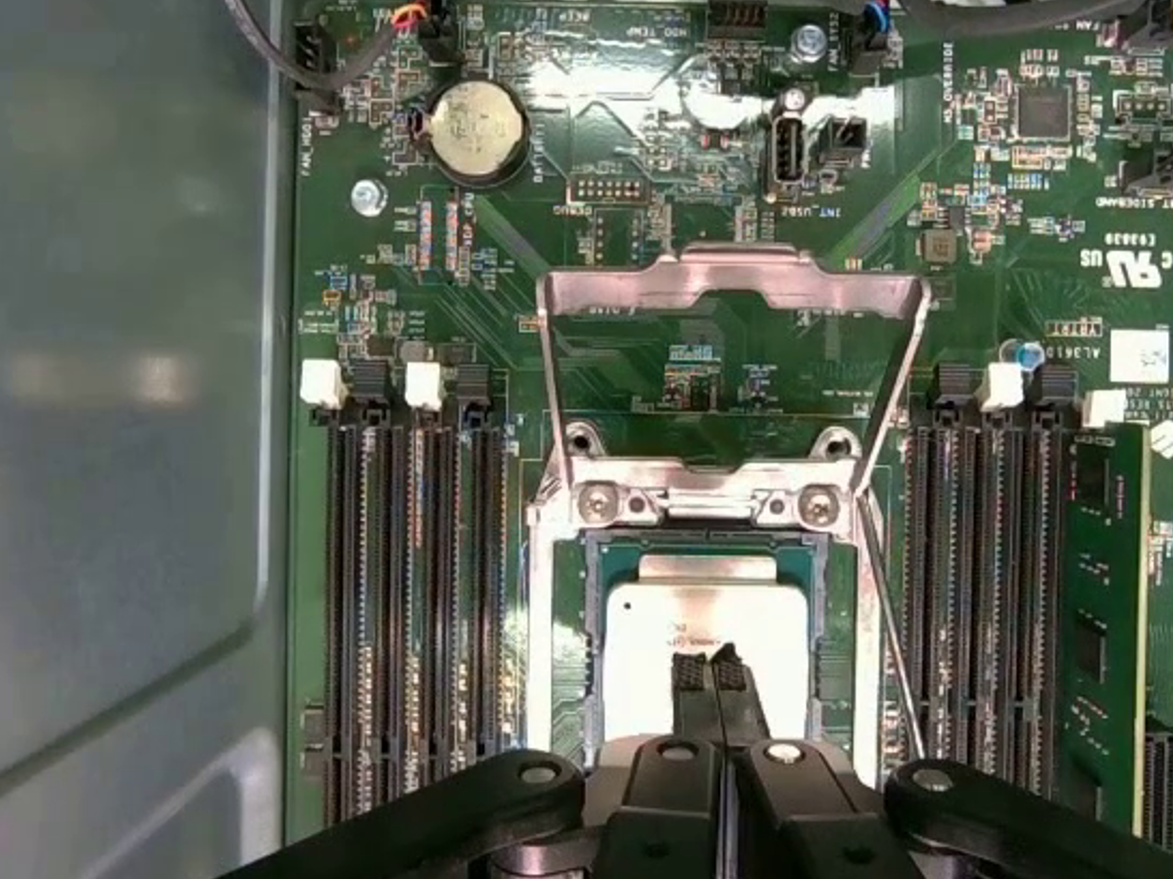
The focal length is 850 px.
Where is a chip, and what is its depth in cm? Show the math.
Pixel: (1043, 106)
Edge pixels: (1017, 112), (1071, 112)
Size in the image = 1071 - 1017 = 54 px
Actual size ~ 1.2 cm
Distance = focal length * actual size / size in the image = 850 * 1.2 / 54 = 18.9 cm
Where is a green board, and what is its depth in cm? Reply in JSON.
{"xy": [1004, 149], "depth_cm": 18.5}
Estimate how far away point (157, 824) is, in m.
0.14
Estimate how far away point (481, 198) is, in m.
0.18
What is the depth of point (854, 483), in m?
0.18
